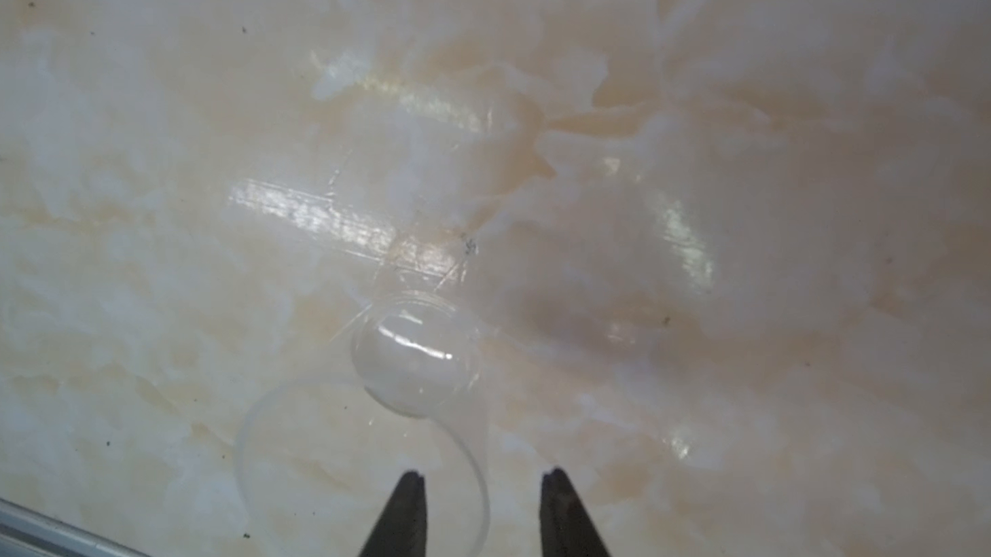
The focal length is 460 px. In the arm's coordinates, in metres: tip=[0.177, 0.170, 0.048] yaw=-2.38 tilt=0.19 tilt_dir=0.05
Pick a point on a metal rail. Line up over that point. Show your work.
Metal rail: at (8, 534)
Spot straight below the gripper: (494, 372)
Error right in the image ~ -0.205 m
Error up in the image ~ -0.095 m
Image right, in the arm's axes = (cos(yaw), sin(yaw)) = (cos(-2.38), sin(-2.38)) = (-0.724, -0.690)
Image up, in the arm's axes = (-sin(yaw), cos(yaw)) = (0.690, -0.724)
Move = error right * image right + error up * image up = -0.205 * (-0.724, -0.690) + (-0.095) * (0.690, -0.724) = (0.083, 0.210) m
New position = tip + move = (0.177, 0.170) + (0.083, 0.210) = (0.260, 0.380) m
Length of the move = sqrt(0.083**2 + 0.210**2) = 0.226 m
Lined up before moving (within 0.02 m)? 0.226 >= 0.02, so no
